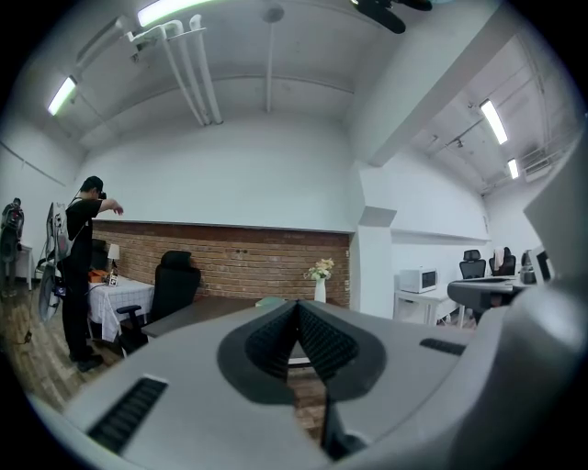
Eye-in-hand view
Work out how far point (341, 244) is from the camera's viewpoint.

I'd say 143.9 cm.

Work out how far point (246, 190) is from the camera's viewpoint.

I'd say 124.5 cm.

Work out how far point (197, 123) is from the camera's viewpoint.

I'd say 132.4 cm.

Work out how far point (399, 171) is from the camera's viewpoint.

I'd say 168.5 cm.

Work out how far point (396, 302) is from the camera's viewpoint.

I'd say 133.1 cm.

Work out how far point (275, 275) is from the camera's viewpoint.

I'd say 126.6 cm.

